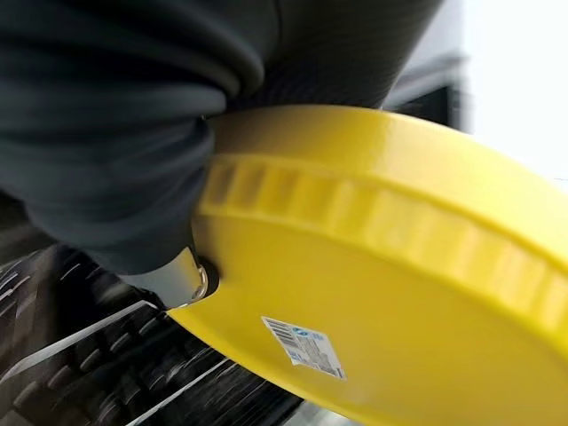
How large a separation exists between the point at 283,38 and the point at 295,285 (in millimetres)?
83

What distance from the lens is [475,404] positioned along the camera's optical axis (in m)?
0.130

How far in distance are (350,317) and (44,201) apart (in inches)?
4.20

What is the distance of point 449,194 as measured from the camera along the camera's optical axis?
61 mm

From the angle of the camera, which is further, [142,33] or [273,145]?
[273,145]

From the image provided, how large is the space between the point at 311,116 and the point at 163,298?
0.076 metres

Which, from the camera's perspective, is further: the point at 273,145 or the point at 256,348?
the point at 256,348

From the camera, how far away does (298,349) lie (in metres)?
0.167

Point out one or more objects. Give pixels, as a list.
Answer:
- yellow plate (399, 294)

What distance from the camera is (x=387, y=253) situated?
0.063 m

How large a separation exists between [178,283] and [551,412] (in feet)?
0.489

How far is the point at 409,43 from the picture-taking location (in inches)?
2.68

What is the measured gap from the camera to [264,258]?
105 mm

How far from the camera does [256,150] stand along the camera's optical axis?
74mm

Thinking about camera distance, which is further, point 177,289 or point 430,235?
point 177,289

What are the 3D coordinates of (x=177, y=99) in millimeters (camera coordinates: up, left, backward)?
(24, 17, -53)

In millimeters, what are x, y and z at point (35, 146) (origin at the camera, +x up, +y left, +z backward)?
(13, 40, -47)

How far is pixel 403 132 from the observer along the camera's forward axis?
0.227 feet
